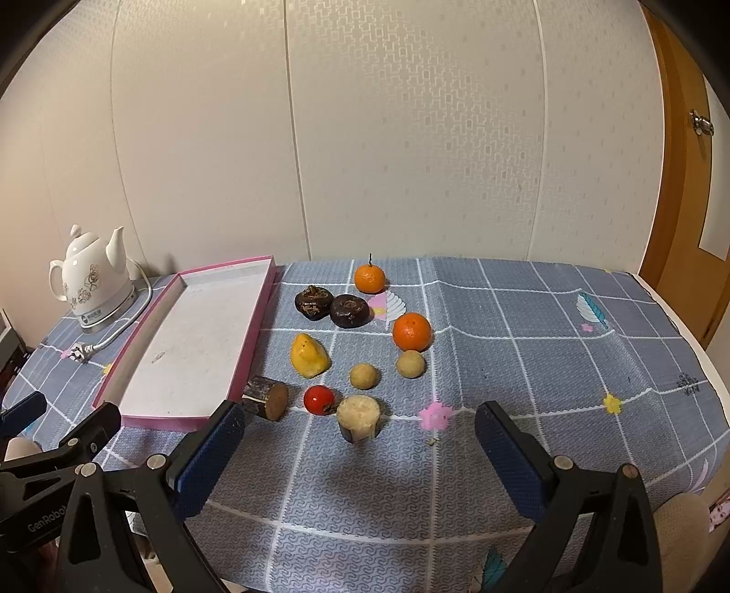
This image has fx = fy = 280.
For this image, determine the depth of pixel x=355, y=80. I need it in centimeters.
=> 29.2 cm
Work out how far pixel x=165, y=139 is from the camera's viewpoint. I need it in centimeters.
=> 33.1 cm
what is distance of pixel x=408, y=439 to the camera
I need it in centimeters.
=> 20.5 cm
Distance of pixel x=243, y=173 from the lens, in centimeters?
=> 38.2 cm
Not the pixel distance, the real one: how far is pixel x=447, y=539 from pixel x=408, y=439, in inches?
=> 3.4 in
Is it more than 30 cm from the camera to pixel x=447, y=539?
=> no
